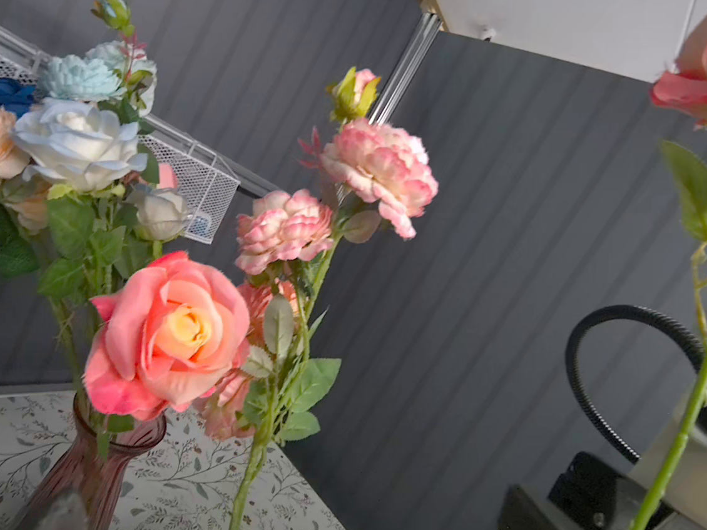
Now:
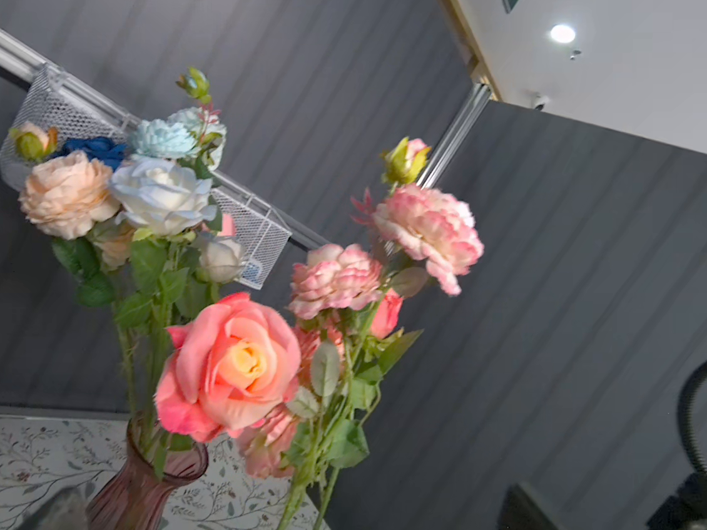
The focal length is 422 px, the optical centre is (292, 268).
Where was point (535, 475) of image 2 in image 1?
[486, 401]
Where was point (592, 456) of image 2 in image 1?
[537, 379]
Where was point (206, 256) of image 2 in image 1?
[143, 212]
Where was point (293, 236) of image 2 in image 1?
[241, 185]
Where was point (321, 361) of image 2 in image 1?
[273, 318]
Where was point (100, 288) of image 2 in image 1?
[20, 255]
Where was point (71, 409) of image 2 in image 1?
[16, 384]
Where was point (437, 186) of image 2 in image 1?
[389, 122]
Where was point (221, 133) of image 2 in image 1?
[151, 71]
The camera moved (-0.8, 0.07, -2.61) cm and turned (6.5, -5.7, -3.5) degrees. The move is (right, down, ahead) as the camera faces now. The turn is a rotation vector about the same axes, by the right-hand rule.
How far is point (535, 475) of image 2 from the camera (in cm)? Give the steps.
In image 1: (486, 401)
Lens distortion: small, but non-square pixels can throw off triangulation
Depth: about 73.4 cm
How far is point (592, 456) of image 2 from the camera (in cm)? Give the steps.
In image 1: (537, 379)
Lens distortion: small, but non-square pixels can throw off triangulation
Depth: about 69.2 cm
